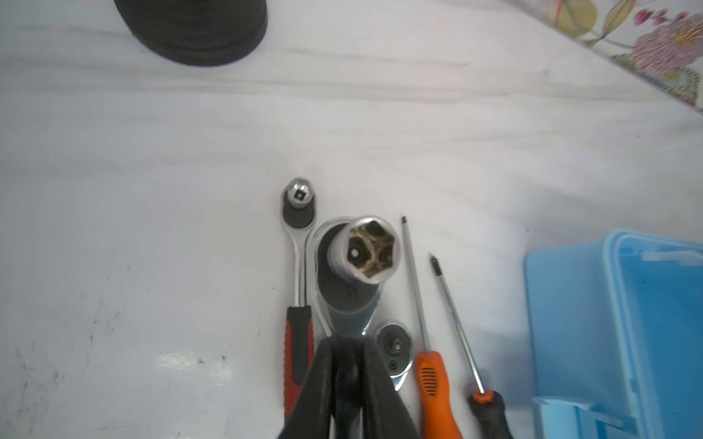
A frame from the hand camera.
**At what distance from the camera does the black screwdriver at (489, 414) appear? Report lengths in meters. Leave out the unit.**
0.176

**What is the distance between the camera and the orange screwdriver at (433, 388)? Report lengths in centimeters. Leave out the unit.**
17.2

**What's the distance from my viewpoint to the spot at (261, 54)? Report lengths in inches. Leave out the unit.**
8.6

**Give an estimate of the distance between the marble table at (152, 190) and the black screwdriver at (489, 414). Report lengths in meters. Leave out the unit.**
0.282

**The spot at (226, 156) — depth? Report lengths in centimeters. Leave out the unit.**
19.1

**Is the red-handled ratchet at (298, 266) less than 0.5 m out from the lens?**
Yes.

